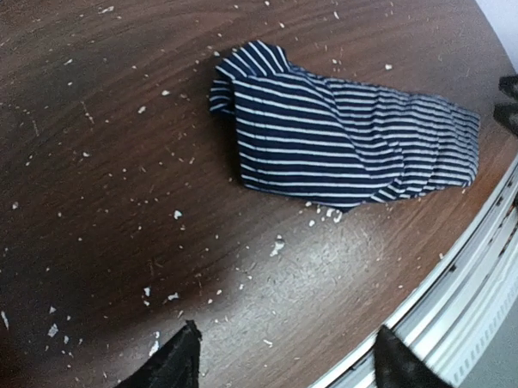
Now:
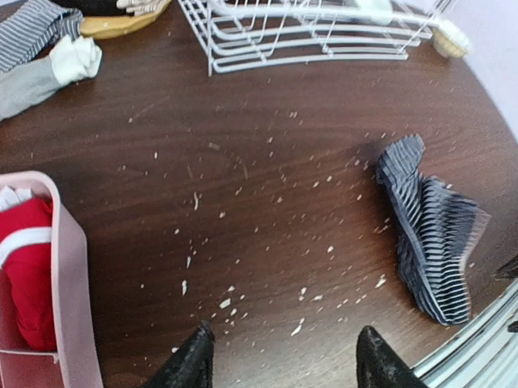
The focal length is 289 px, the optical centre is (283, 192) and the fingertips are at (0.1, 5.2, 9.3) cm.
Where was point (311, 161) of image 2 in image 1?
[130, 75]
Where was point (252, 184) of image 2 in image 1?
[45, 142]
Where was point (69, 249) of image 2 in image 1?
out of view
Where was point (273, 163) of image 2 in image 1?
[73, 97]
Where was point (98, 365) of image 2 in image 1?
out of view
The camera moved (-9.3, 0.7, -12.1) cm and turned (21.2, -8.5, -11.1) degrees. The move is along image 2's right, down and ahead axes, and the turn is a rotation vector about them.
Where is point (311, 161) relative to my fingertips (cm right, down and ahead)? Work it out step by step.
Same point in image 1: (130, 75)
Lens distortion: too large to triangulate
Depth ≈ 31.6 cm
Right of the camera = (x - centre x) · depth / focal length = (311 - 283) · 31.6 / 289 = 3.1 cm
Down from the camera = (y - centre y) · depth / focal length = (161 - 192) · 31.6 / 289 = -3.4 cm
From the fingertips = (right, down, depth) - fingertips = (3.1, -3.4, 31.6) - (0.1, 5.2, 9.3) = (3.0, -8.6, 22.3) cm
If I closed now, would that point be between the fingertips? no
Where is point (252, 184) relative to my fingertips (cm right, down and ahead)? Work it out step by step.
Same point in image 1: (45, 142)
Lens distortion: too large to triangulate
Depth ≈ 28.5 cm
Right of the camera = (x - centre x) · depth / focal length = (252 - 283) · 28.5 / 289 = -3.1 cm
Down from the camera = (y - centre y) · depth / focal length = (184 - 192) · 28.5 / 289 = -0.8 cm
From the fingertips = (right, down, depth) - fingertips = (-3.1, -0.8, 28.5) - (0.1, 5.2, 9.3) = (-3.2, -6.0, 19.2) cm
If I closed now, would that point be between the fingertips? no
